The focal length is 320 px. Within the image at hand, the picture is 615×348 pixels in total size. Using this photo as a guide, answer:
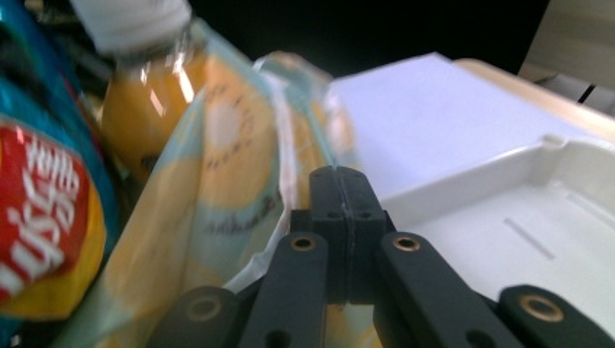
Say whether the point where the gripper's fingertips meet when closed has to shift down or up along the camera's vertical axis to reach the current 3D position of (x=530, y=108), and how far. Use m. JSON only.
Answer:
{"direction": "up", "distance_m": 0.071}

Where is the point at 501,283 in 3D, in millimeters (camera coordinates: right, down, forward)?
(110, 62, 177)

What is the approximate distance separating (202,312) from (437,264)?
0.047 meters

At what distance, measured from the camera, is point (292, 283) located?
5.8 cm

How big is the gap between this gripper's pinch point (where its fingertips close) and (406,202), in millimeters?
104

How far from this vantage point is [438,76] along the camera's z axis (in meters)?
0.386

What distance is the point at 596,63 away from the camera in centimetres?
115.2

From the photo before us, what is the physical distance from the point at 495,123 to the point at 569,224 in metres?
0.123

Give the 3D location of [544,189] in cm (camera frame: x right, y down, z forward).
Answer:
(17.2, 1.2, 22.7)

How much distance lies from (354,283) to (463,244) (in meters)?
0.147

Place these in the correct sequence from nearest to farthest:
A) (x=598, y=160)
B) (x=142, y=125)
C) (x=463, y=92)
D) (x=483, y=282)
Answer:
(x=142, y=125) → (x=483, y=282) → (x=598, y=160) → (x=463, y=92)

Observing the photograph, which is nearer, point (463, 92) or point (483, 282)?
point (483, 282)

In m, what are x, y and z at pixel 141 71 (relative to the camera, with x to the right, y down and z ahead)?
(-0.052, -0.032, 0.098)

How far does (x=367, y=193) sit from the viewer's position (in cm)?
9.5

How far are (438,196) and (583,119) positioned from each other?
0.749 ft

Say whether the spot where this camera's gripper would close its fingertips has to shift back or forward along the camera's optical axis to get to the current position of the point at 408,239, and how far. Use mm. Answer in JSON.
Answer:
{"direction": "back", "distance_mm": 38}

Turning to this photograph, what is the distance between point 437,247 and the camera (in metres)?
0.199

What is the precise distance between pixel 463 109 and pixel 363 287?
0.971 ft

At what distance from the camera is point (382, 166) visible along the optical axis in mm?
263

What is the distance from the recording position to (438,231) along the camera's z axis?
0.686 feet

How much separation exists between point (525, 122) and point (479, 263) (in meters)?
0.177

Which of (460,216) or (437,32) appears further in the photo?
(437,32)

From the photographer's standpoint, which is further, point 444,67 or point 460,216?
point 444,67

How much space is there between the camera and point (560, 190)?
225 millimetres

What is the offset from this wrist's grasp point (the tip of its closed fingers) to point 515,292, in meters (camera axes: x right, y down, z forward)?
(0.029, 0.015, -0.056)

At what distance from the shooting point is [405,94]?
35.8 cm

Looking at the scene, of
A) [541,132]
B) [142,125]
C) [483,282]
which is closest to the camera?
[142,125]
